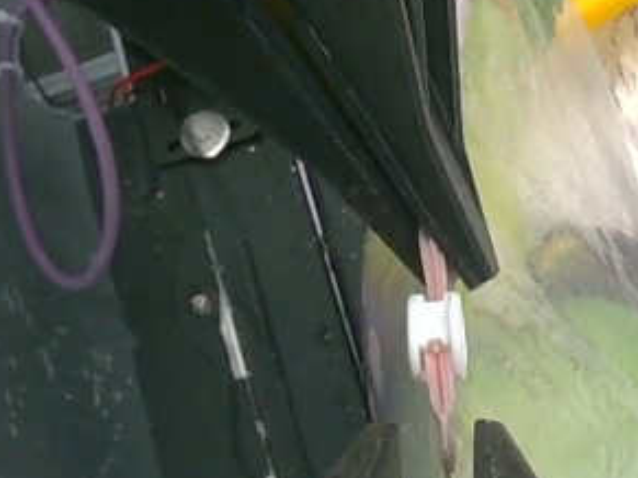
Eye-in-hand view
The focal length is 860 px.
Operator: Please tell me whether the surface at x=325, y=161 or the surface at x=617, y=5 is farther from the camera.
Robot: The surface at x=617, y=5
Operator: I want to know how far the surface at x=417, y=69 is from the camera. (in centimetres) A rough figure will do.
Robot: 14 centimeters
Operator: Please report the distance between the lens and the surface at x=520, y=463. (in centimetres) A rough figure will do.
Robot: 11 centimeters
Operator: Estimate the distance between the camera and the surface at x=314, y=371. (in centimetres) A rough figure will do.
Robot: 49 centimeters
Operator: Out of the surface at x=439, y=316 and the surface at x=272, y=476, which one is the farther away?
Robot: The surface at x=272, y=476
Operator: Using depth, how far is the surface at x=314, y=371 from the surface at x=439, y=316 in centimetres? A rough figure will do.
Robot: 34 centimeters
